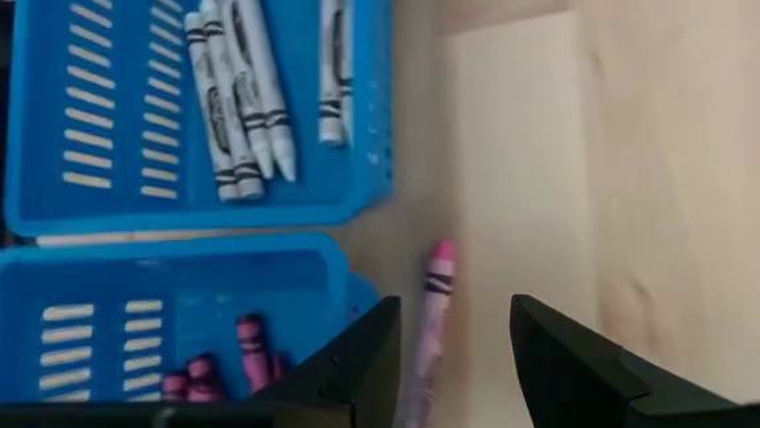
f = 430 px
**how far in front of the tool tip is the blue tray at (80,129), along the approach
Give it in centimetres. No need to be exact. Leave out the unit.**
4

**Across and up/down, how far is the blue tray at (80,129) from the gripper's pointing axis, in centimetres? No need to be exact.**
left: 12; up: 4

